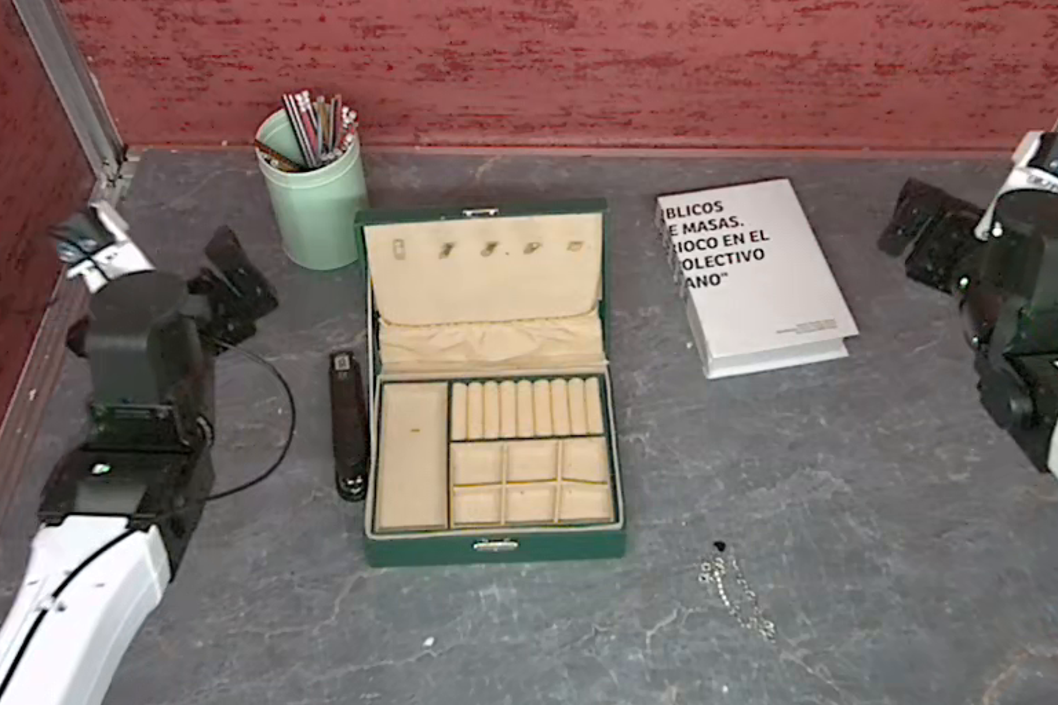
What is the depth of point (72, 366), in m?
1.043
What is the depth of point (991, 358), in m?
0.650
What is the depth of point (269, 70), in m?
1.178
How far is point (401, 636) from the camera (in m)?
0.866
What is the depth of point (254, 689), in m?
0.838
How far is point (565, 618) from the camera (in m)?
0.872
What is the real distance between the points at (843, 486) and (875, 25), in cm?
51.6
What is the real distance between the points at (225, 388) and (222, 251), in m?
0.347
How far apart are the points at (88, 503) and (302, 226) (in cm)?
51.5
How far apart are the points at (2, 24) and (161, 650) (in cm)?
65.6
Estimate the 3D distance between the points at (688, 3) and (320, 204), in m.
0.455
